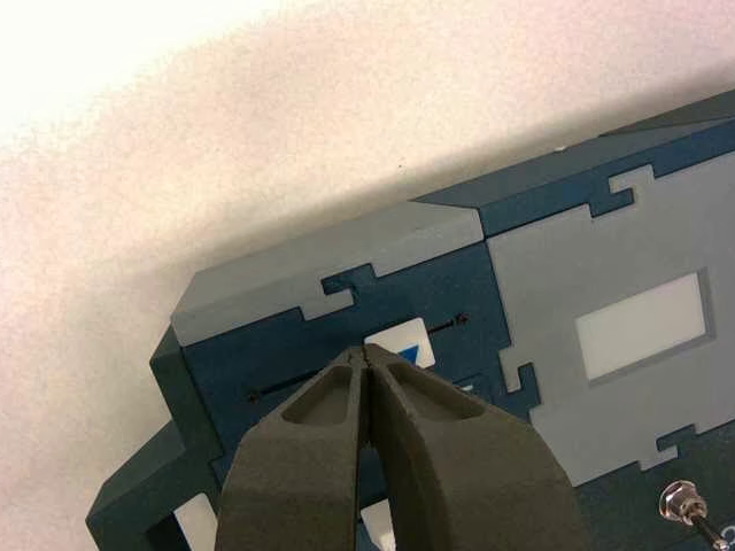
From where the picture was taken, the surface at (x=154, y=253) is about 22 cm away.
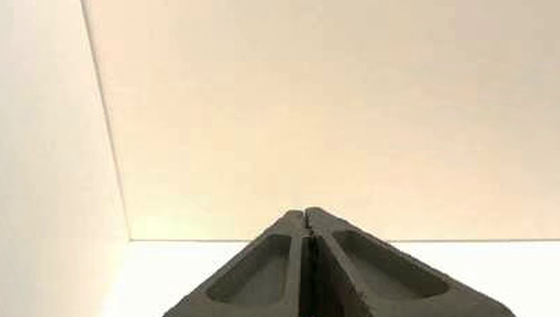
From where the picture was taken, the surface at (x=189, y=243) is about 71 cm away.
